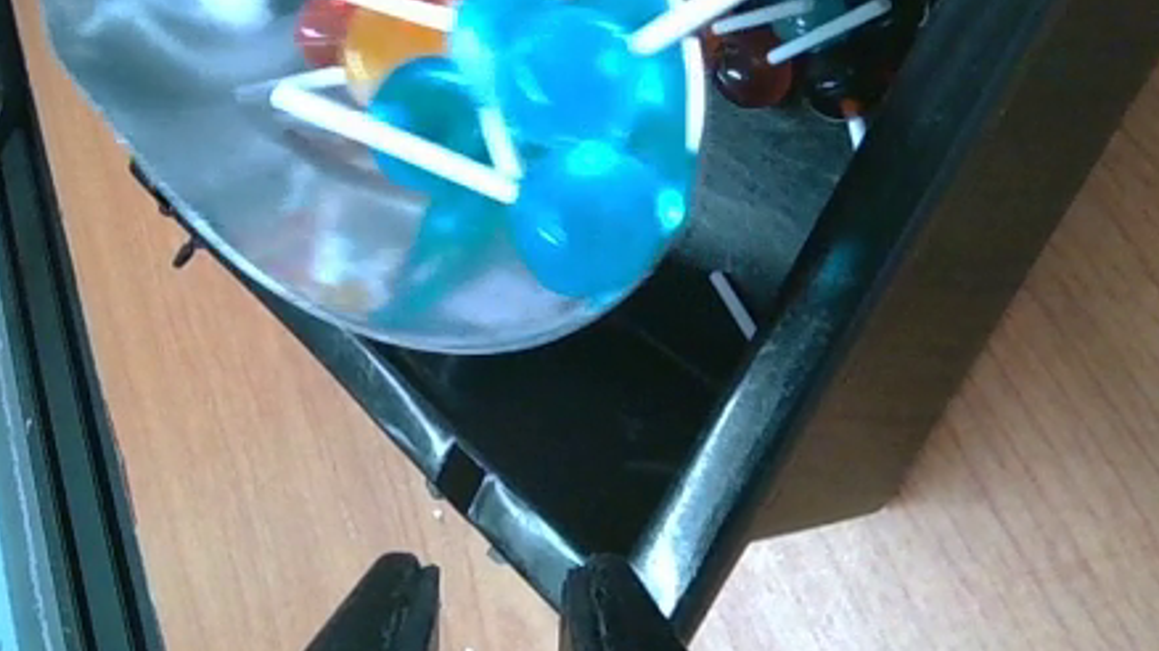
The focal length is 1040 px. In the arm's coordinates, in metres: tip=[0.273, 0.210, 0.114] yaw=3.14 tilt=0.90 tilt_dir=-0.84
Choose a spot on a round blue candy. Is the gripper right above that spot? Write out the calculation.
Round blue candy: pixel (596, 215)
Where the gripper would land: (667, 583)
Gap right in the picture ≈ 0.006 m (measured in the arm's xy plane; from this camera angle, the point appears left of the landing spot)
Gap up in the picture ≈ 0.037 m
Picture right, in the arm's axes = (cos(yaw), sin(yaw)) = (cos(3.14), sin(3.14)) = (-1.000, 0.002)
Picture up, in the arm's axes = (-sin(yaw), cos(yaw)) = (-0.002, -1.000)
Move = gap right × picture right + gap up × picture up = 0.006 × (-1.000, 0.002) + 0.037 × (-0.002, -1.000) = (-0.006, -0.037) m
New position = tip + move = (0.273, 0.210) + (-0.006, -0.037) = (0.267, 0.173) m
Distance to move = √((-0.006)² + (-0.037)²) = 0.037 m
Lined up (within 0.02 m)? 0.037 ≥ 0.02, so no
